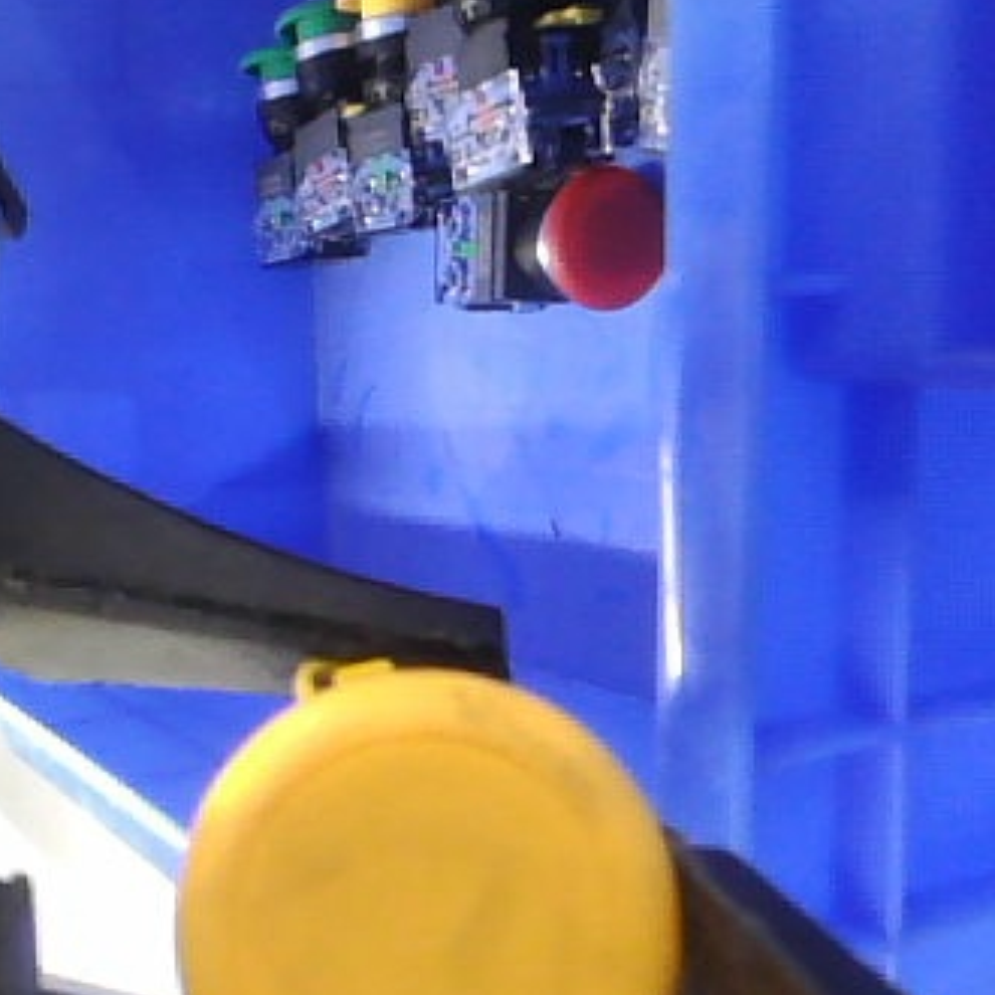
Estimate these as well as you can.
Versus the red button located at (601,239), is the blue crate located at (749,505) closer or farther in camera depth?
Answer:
closer
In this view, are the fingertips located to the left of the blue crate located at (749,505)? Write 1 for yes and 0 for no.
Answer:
1
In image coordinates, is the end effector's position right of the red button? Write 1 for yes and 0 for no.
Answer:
0
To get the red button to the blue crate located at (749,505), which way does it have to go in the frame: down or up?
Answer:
down
